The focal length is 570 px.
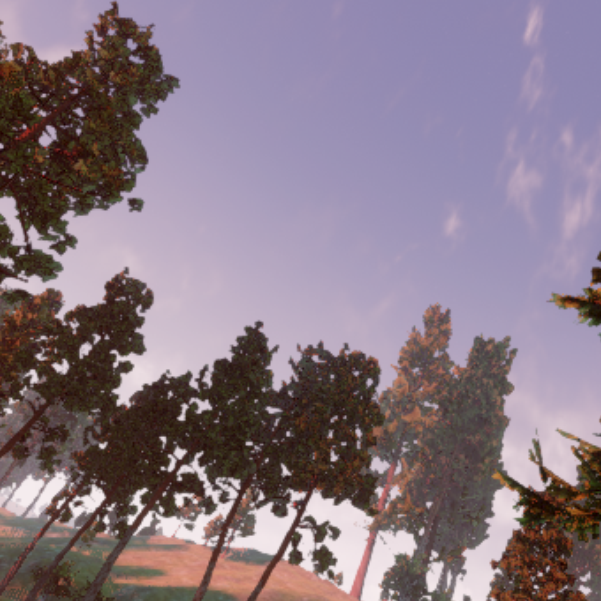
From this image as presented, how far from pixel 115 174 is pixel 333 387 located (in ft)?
105

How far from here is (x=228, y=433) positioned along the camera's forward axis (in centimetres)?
5577

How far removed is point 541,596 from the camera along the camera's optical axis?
150 feet

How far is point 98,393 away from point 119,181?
19799 millimetres

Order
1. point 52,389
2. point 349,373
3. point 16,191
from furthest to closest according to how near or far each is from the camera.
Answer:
point 349,373
point 52,389
point 16,191

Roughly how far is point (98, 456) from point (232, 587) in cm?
3006

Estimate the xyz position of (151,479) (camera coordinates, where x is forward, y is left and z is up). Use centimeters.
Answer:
(5584, 1364, -1701)

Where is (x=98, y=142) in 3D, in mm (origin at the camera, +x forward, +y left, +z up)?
(53872, 17651, 14159)

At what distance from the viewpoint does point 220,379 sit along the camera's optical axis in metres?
56.9

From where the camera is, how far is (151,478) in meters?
55.8

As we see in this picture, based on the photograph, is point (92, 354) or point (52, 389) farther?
point (92, 354)

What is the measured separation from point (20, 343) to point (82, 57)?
3339cm

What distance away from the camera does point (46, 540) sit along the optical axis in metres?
85.0

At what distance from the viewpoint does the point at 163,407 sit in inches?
2331

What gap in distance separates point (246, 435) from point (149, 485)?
32.3 feet

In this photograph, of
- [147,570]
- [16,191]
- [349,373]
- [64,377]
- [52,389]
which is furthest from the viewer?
[147,570]

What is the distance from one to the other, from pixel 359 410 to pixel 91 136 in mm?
37313

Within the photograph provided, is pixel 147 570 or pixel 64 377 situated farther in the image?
pixel 147 570

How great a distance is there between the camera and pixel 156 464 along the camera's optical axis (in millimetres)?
56983

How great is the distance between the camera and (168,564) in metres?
81.1

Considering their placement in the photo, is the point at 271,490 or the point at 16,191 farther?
the point at 271,490

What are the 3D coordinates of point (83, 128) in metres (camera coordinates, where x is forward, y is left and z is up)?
(50.73, 17.74, 14.48)

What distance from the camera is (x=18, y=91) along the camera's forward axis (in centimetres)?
4325
